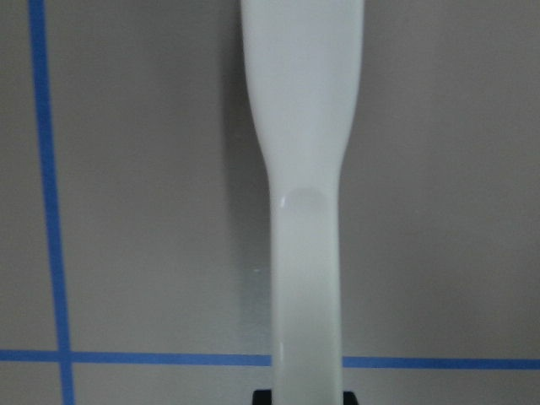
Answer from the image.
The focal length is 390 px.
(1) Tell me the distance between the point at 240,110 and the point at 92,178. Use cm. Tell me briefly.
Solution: Roughly 11.3 centimetres.
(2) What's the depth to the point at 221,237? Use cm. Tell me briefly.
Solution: Approximately 28.5 centimetres.
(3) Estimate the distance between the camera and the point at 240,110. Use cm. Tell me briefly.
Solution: Somewhere near 26.1 centimetres.
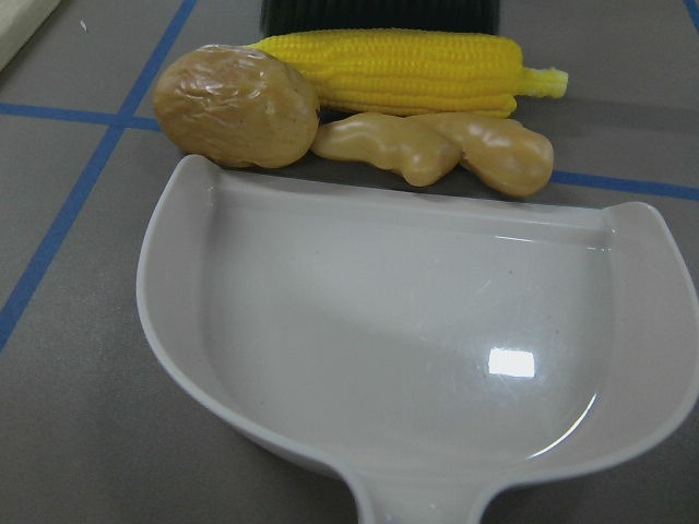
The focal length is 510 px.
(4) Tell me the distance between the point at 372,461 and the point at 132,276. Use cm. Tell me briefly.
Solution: Roughly 14.3 centimetres.
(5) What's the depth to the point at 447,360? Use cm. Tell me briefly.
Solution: Approximately 22.8 centimetres.
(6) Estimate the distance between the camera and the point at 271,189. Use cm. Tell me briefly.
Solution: Somewhere near 27.8 centimetres.
